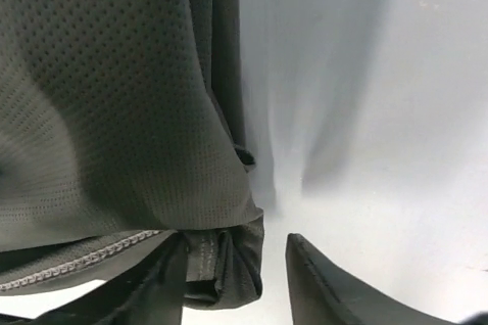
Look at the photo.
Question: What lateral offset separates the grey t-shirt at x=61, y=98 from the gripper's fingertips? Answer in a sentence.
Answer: The side offset from the fingertips to the grey t-shirt at x=61, y=98 works out to 4 centimeters to the left.

